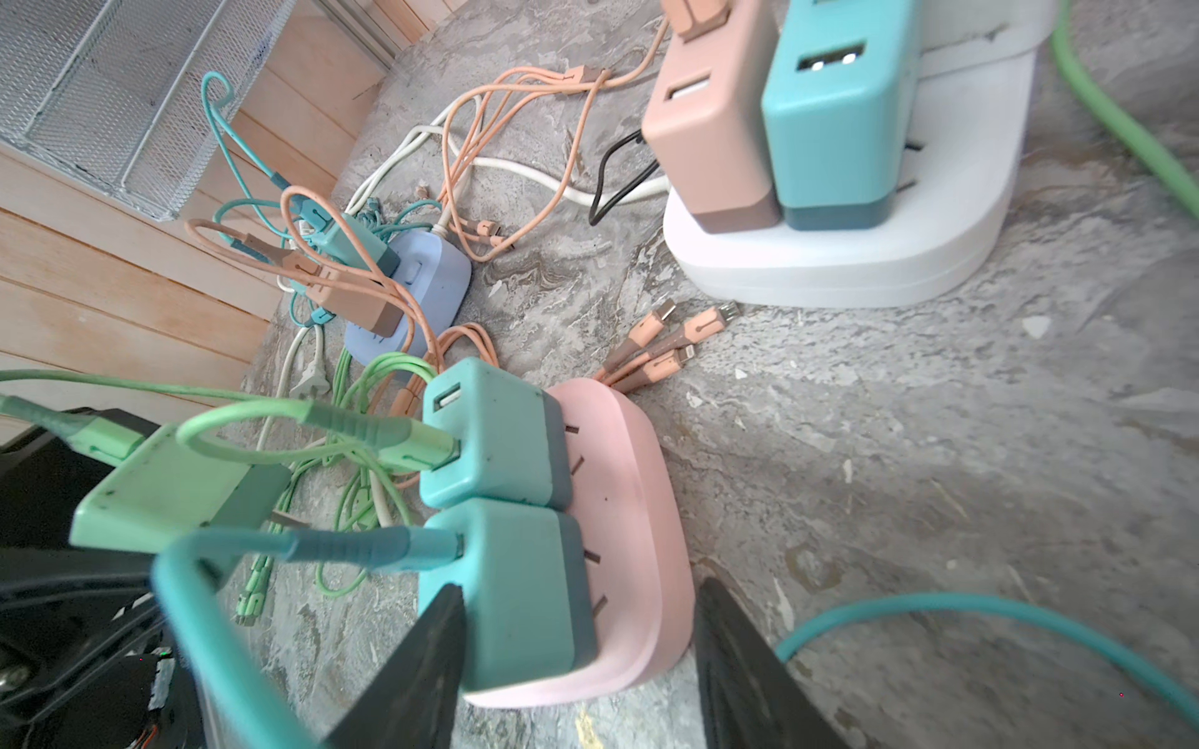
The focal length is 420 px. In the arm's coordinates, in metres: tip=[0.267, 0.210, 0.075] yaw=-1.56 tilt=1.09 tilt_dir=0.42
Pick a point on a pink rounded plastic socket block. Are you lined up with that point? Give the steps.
Pink rounded plastic socket block: pixel (622, 508)
Going straight down, the gripper lands at: (635, 603)
Error right in the picture ≈ -0.003 m
Error up in the picture ≈ 0.024 m
Picture right, in the arm's axes = (cos(yaw), sin(yaw)) = (cos(-1.56), sin(-1.56)) = (0.011, -1.000)
Picture up, in the arm's axes = (-sin(yaw), cos(yaw)) = (1.000, 0.011)
Move = error right * picture right + error up * picture up = -0.003 * (0.011, -1.000) + 0.024 * (1.000, 0.011) = (0.024, 0.003) m
New position = tip + move = (0.267, 0.210) + (0.024, 0.003) = (0.291, 0.213) m
Length of the move = sqrt(0.024^2 + 0.003^2) = 0.024 m
Lined up (within 0.02 m)? 0.024 >= 0.02, so no
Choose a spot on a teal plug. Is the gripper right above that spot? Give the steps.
Teal plug: pixel (497, 412)
Going straight down, the gripper lands at: (635, 603)
Error right in the picture ≈ -0.021 m
Error up in the picture ≈ 0.047 m
Picture right, in the arm's axes = (cos(yaw), sin(yaw)) = (cos(-1.56), sin(-1.56)) = (0.011, -1.000)
Picture up, in the arm's axes = (-sin(yaw), cos(yaw)) = (1.000, 0.011)
Move = error right * picture right + error up * picture up = -0.021 * (0.011, -1.000) + 0.047 * (1.000, 0.011) = (0.047, 0.022) m
New position = tip + move = (0.267, 0.210) + (0.047, 0.022) = (0.314, 0.232) m
Length of the move = sqrt(0.047^2 + 0.022^2) = 0.052 m
Lined up (within 0.02 m)? 0.052 >= 0.02, so no
